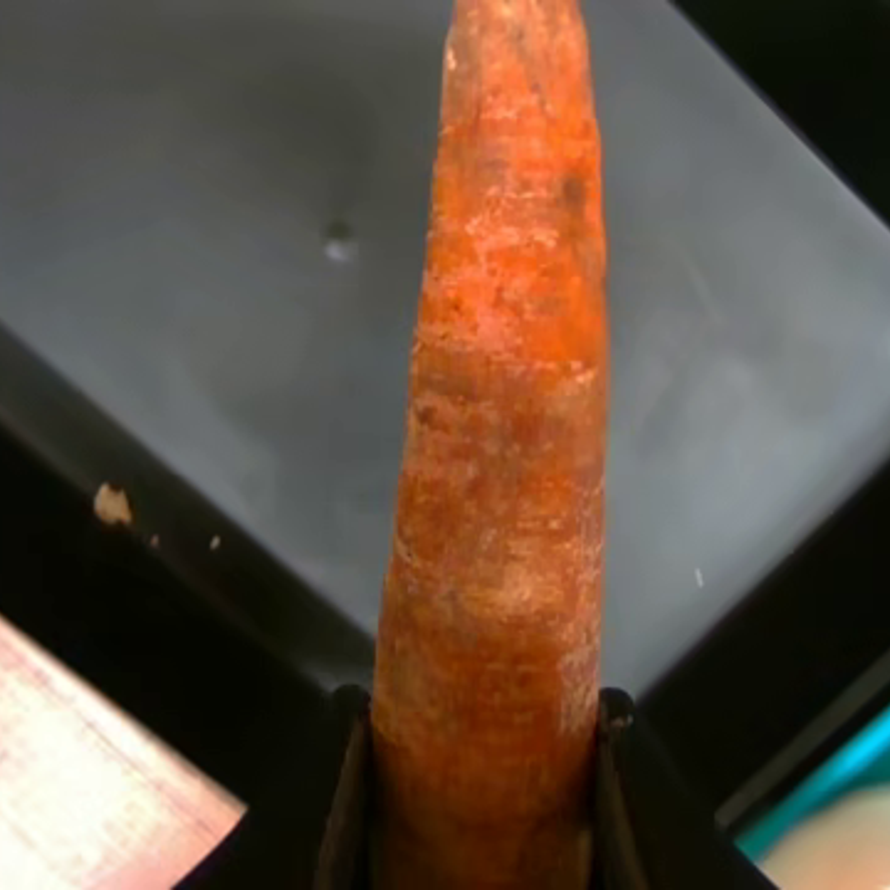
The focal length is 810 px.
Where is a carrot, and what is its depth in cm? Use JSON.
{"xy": [485, 683], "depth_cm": 7.8}
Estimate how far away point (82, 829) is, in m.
0.206
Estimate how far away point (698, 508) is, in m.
0.186
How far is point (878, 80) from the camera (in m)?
0.154
